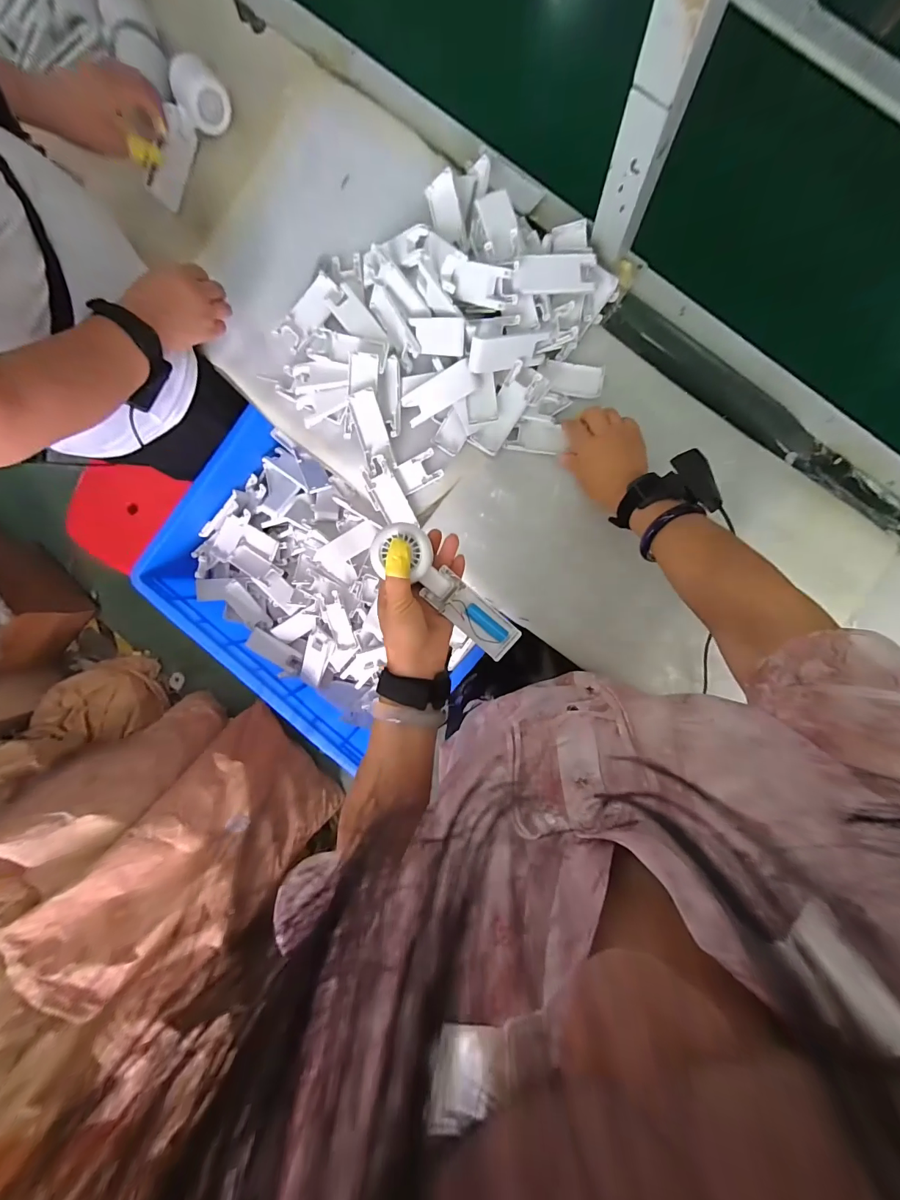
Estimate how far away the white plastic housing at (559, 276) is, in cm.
48.2
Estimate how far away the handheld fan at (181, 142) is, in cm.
55.3
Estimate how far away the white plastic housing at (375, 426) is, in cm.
54.7
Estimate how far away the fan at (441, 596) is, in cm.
40.6
